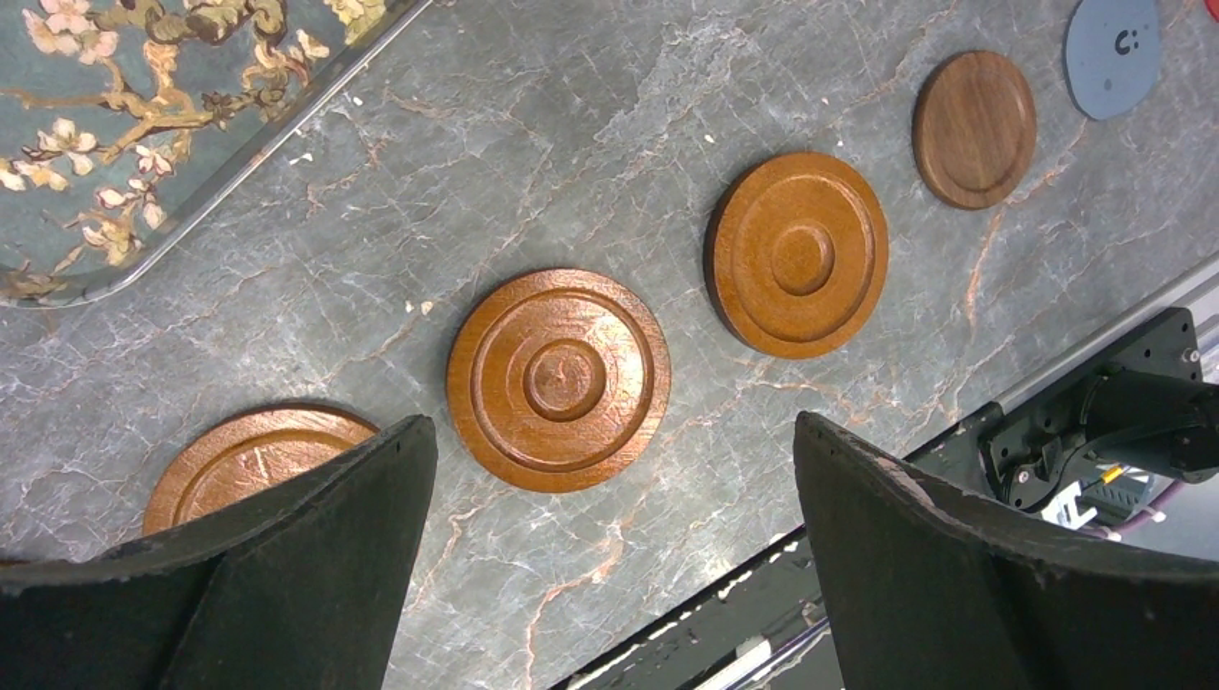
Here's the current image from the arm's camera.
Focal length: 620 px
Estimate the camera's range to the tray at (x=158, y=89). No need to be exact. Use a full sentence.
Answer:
In camera coordinates, the tray at (x=158, y=89) has a depth of 24 centimetres.
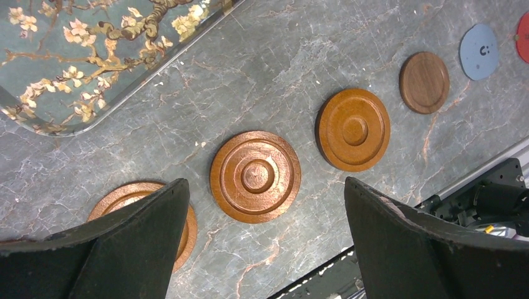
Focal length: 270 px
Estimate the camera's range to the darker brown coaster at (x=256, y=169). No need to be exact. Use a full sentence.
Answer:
In camera coordinates, the darker brown coaster at (x=256, y=169) has a depth of 32 centimetres.
